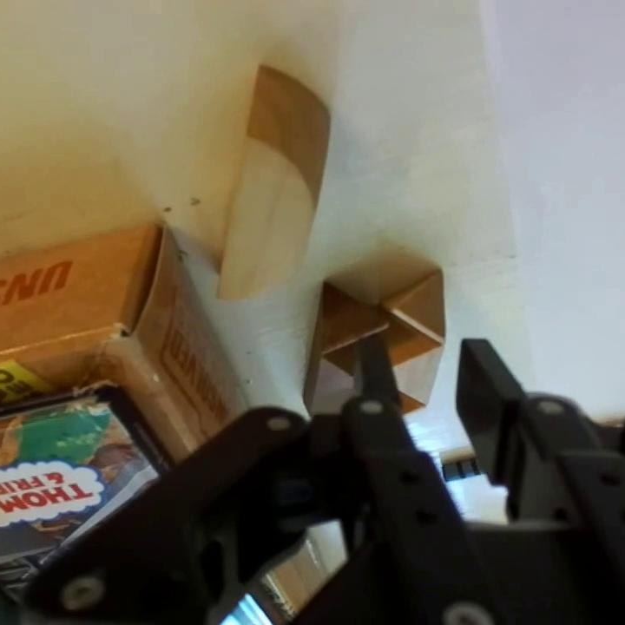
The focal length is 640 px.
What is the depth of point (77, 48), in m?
0.168
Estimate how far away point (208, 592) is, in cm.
9.3
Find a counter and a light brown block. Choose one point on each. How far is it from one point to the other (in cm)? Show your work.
Counter: pixel (413, 191), depth ≈ 20.0 cm
Light brown block: pixel (274, 191), depth ≈ 17.5 cm
Gap across the image ≈ 4.3 cm
Depth gap = 20.0 - 17.5 = 2.5 cm
Total distance = √(gap across the image² + depth gap²) = √(4.3² + 2.5²) = 5.0 cm
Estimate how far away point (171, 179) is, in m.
0.195
